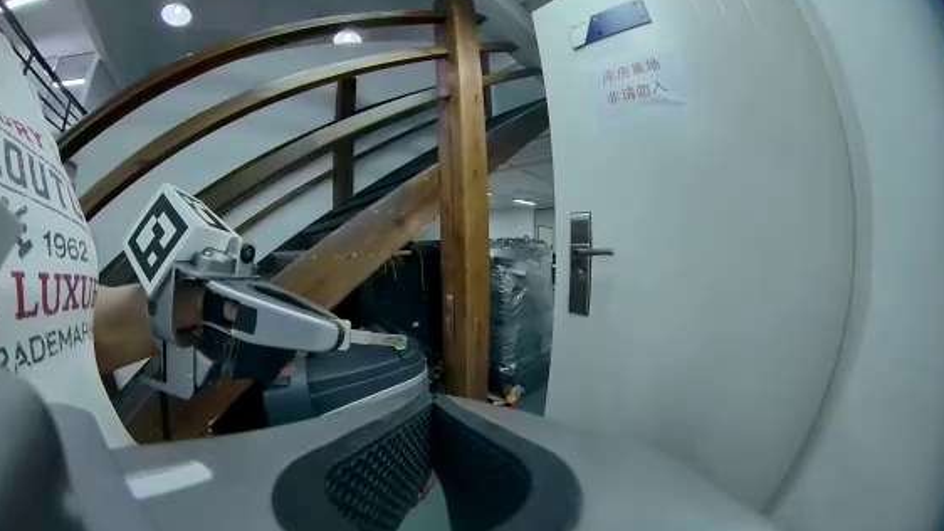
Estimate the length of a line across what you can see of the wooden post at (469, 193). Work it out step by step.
True span ≈ 19.2 cm
Edge pixels: (441, 194), (486, 193)
Span in the image = √((486 − 441)² + (194 − 193)²) = 45 px
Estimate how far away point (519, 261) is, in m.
1.51
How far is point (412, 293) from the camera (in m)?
1.56
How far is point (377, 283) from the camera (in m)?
1.42
